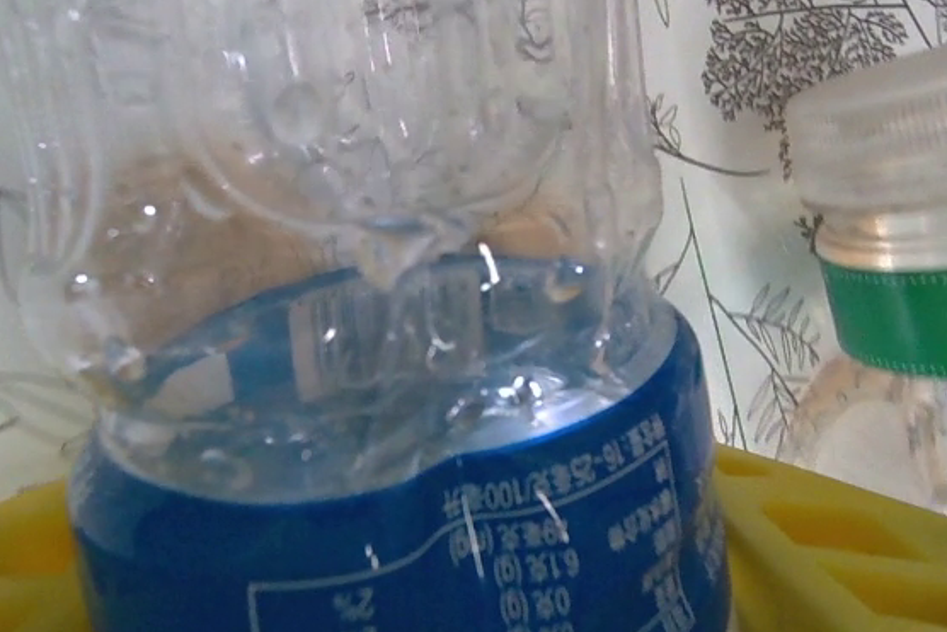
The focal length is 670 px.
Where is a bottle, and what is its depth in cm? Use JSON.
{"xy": [322, 62], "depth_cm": 10.2}
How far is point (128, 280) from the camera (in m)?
0.094
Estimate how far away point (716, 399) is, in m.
0.132
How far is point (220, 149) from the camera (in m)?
0.097
